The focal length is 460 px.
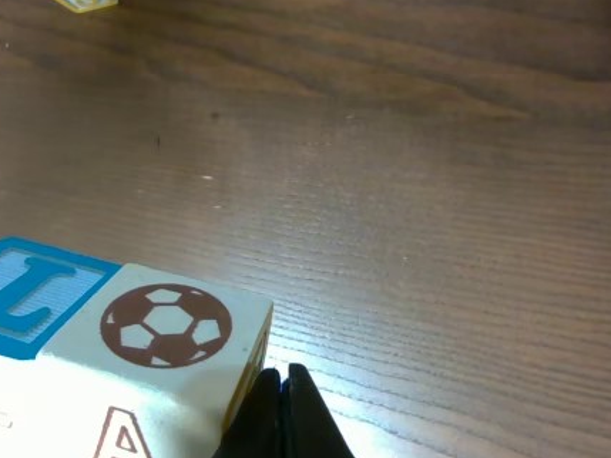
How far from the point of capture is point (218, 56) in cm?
25.6

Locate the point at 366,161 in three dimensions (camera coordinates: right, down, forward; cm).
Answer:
(3.1, -3.5, 24.4)

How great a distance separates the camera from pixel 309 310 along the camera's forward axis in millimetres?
251

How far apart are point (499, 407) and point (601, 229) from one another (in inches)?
3.90

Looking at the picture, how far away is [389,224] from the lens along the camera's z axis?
0.797 ft

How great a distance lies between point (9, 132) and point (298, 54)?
19.0 centimetres

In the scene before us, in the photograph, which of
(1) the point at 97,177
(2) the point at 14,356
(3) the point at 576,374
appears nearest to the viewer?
(2) the point at 14,356

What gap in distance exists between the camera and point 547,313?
231 mm

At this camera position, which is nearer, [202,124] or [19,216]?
[202,124]

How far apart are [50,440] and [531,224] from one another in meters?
0.222

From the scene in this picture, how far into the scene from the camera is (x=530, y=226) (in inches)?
9.12

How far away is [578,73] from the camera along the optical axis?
0.744 feet

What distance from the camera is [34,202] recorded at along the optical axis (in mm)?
278

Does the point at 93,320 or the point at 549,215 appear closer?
the point at 93,320

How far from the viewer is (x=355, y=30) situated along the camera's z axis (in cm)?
24.3

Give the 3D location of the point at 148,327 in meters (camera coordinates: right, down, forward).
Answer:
(-0.029, 0.018, 0.083)

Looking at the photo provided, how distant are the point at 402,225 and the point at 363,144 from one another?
4.6 centimetres

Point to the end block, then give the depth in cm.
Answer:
[165, 329], 8.4 cm
